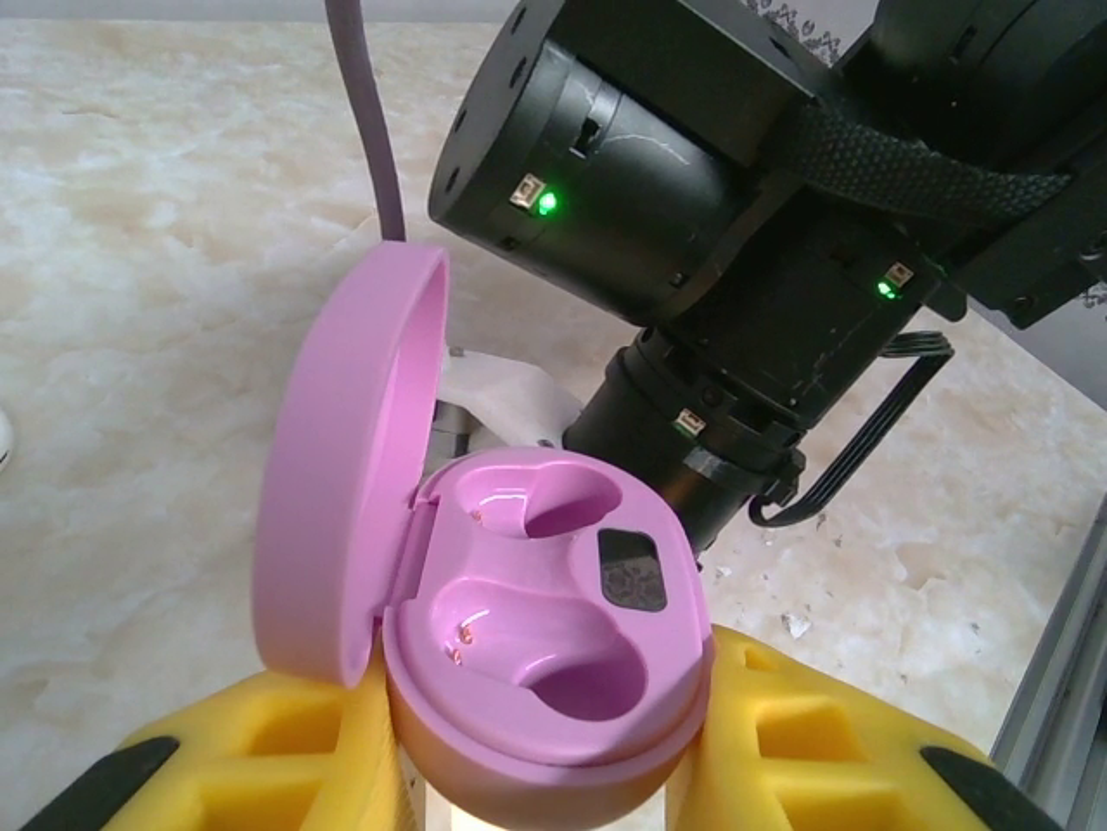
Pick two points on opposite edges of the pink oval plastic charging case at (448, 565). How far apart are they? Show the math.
Real size ~ 5.5 cm
Endpoints: (288, 383), (650, 793)
Size in pixels = sqrt((650 - 288)**2 + (793 - 383)**2) = 547 px
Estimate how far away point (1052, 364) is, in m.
0.67
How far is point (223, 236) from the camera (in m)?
0.38
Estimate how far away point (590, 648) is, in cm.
8.1
